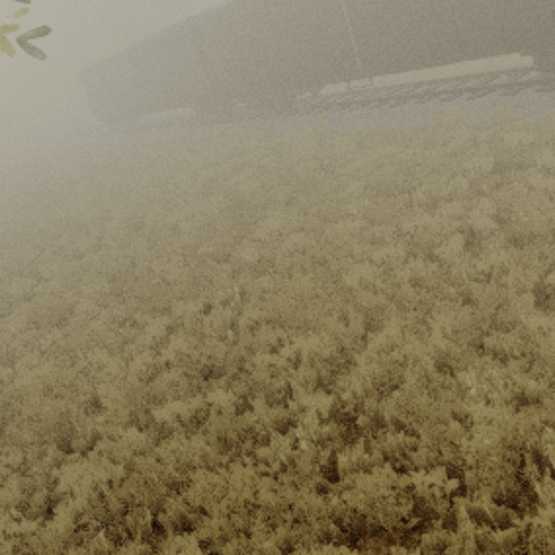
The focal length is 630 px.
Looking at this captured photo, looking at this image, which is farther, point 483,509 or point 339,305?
point 339,305

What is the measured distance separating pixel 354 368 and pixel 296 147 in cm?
1206

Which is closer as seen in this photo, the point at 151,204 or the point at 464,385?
the point at 464,385

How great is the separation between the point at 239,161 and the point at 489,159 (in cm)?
1056

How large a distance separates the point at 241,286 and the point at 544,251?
196 inches

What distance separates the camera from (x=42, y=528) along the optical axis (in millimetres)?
6536

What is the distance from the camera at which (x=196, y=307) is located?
10.7 m

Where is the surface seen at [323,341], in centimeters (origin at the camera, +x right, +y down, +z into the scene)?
(54, 77, 796)

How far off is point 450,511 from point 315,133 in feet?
54.3

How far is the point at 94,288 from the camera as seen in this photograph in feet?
42.2

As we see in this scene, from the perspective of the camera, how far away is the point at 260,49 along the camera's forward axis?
23.4 m

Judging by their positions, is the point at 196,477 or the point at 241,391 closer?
the point at 196,477

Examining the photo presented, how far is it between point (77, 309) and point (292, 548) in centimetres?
785

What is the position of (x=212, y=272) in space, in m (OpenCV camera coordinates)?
(-1.31, -0.13, 12.09)

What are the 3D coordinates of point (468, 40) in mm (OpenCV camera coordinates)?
(4786, -6091, 16022)

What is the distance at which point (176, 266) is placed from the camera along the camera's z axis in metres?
13.1

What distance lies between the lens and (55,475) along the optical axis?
754cm

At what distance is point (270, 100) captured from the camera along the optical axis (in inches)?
1010

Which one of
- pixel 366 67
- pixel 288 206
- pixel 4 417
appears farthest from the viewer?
pixel 366 67

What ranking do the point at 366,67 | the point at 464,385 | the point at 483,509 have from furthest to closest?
the point at 366,67 > the point at 464,385 > the point at 483,509

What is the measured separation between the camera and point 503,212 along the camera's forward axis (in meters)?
11.0

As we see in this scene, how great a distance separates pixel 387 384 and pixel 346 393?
468mm

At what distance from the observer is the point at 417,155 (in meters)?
14.3
